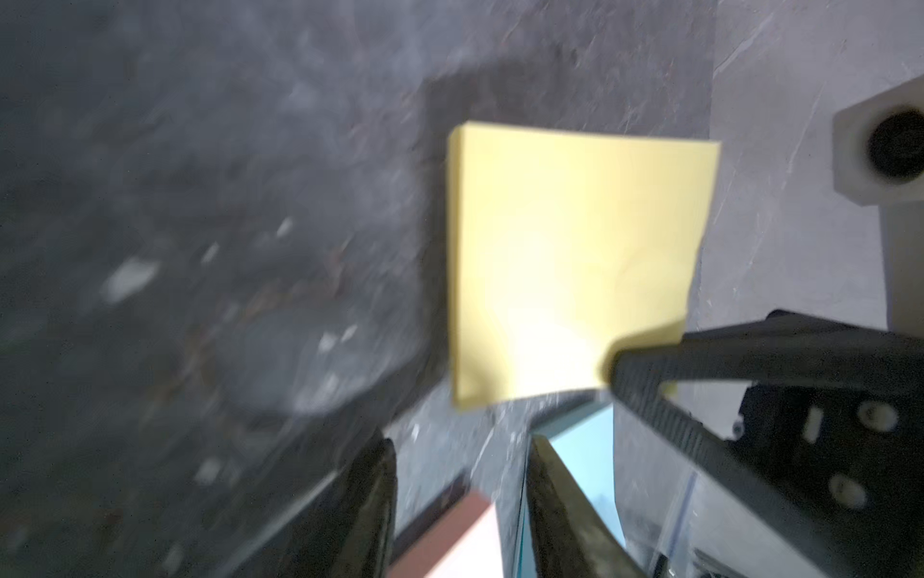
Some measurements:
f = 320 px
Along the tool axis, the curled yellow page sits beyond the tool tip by twenty-three millimetres.
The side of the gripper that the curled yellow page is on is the right.
